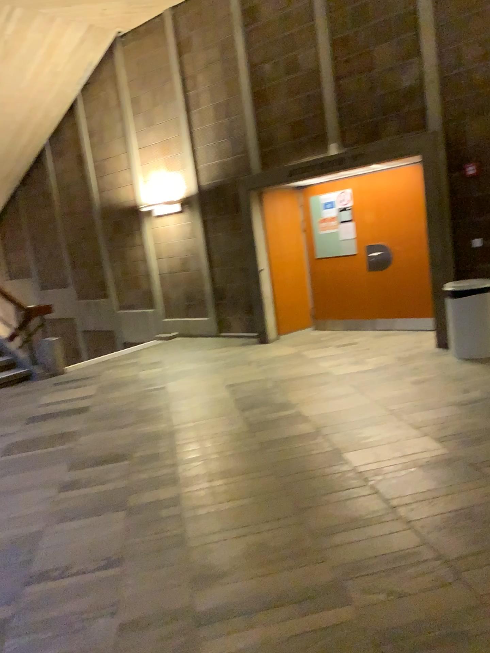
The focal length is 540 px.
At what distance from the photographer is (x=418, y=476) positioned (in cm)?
306

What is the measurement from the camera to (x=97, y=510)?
3154 mm

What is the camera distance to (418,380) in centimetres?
488

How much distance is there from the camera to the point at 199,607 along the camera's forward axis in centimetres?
219

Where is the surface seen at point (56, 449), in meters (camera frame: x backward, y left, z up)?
(-4.25, 1.47, -1.02)

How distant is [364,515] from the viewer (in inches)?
107

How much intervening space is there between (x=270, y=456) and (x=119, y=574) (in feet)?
4.48

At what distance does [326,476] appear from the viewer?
3203 millimetres

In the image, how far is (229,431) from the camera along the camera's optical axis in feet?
13.7

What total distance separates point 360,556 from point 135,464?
6.10ft

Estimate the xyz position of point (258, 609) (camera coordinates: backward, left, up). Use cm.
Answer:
(-213, -5, -114)

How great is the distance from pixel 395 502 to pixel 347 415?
55.1 inches

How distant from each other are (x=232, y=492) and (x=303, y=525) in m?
0.59

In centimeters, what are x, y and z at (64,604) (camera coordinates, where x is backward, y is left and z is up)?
(-231, 77, -122)

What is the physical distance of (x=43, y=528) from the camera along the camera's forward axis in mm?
3014

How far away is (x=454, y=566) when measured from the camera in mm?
2246
